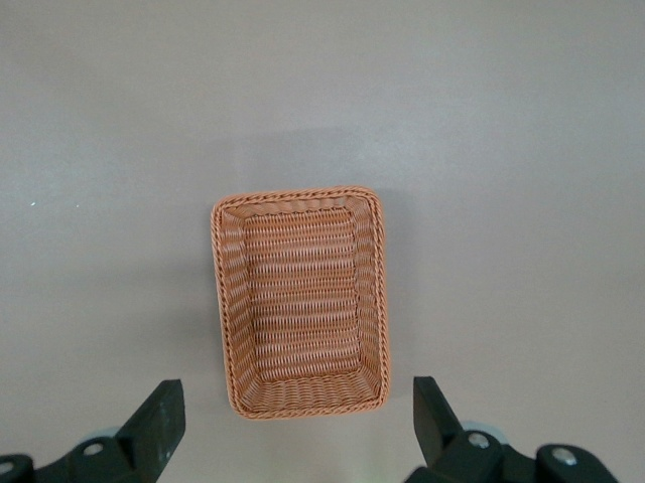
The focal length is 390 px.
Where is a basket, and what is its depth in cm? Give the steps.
Pixel: (298, 254)
Edge pixels: (294, 191), (311, 415)
Apparent size = sqrt((311 - 294)^2 + (415 - 191)^2) = 225 px
Real size: about 33.9 cm
Distance = focal length * real size / apparent size = 390 * 33.9 / 225 = 58.8 cm
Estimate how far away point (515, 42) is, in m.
0.583
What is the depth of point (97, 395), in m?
0.635
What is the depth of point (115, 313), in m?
0.621
